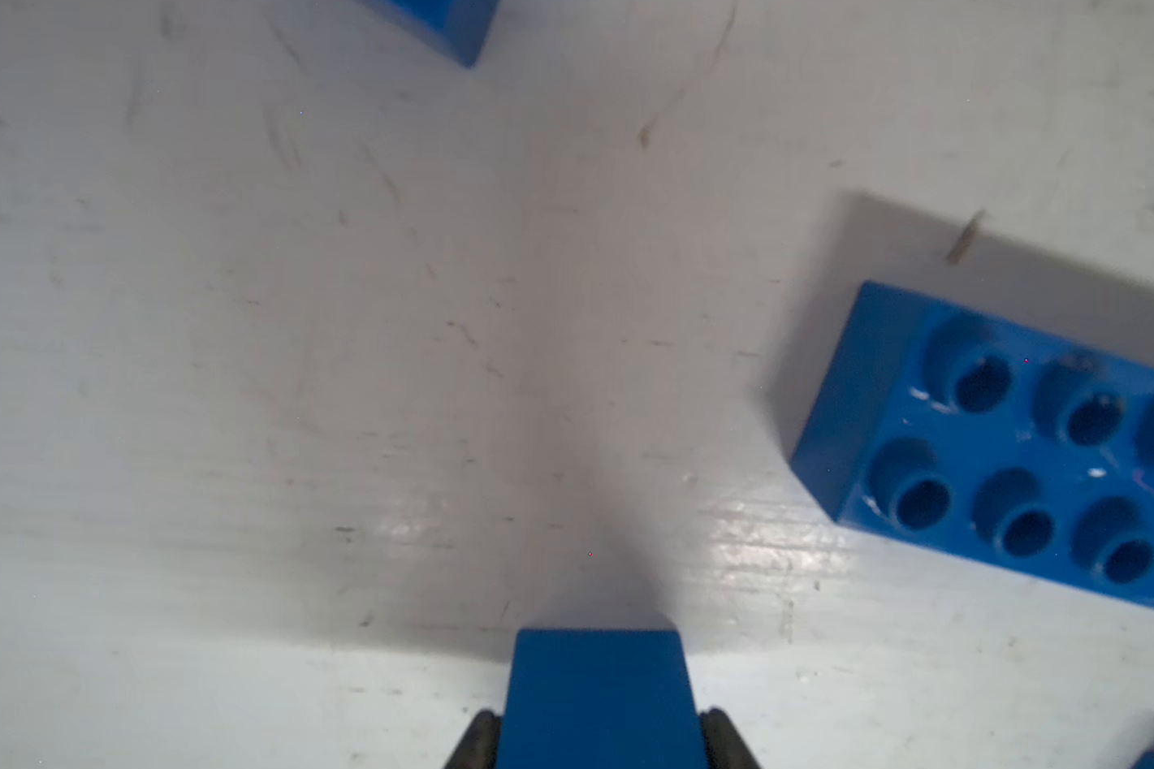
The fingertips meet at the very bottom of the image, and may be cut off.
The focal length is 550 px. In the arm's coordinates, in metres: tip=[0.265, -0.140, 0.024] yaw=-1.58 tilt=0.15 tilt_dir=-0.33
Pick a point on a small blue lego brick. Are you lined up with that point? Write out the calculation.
Small blue lego brick: at (600, 750)
Going straight down, the gripper lands at: (596, 734)
Gap right in the image ~ 0.000 m
Gap up in the image ~ 0.009 m (measured parallel to the ground, though from here the point appears below the landing spot)
Image right, in the arm's axes = (cos(yaw), sin(yaw)) = (cos(-1.58), sin(-1.58)) = (-0.009, -1.000)
Image up, in the arm's axes = (-sin(yaw), cos(yaw)) = (1.000, -0.009)
Move = gap right * image right + gap up * image up = 0.000 * (-0.009, -1.000) + 0.009 * (1.000, -0.009) = (0.009, 0.000) m
Target = tip + move = (0.265, -0.140) + (0.009, 0.000) = (0.274, -0.140) m
Length of the move = sqrt(0.009**2 + 0.000**2) = 0.009 m
Lined up (within 0.02 m)? 0.009 < 0.02, so yes
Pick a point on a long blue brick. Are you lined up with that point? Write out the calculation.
Long blue brick: at (1069, 448)
Going straight down, the gripper lands at: (596, 734)
Gap right in the image ~ 0.061 m
Gap up in the image ~ 0.053 m
Image right, in the arm's axes = (cos(yaw), sin(yaw)) = (cos(-1.58), sin(-1.58)) = (-0.009, -1.000)
Image up, in the arm's axes = (-sin(yaw), cos(yaw)) = (1.000, -0.009)
Move = gap right * image right + gap up * image up = 0.061 * (-0.009, -1.000) + 0.053 * (1.000, -0.009) = (0.052, -0.061) m
Target = tip + move = (0.265, -0.140) + (0.052, -0.061) = (0.317, -0.201) m
Length of the move = sqrt(0.052**2 + (-0.061)**2) = 0.080 m
Lined up (within 0.02 m)? 0.080 >= 0.02, so no
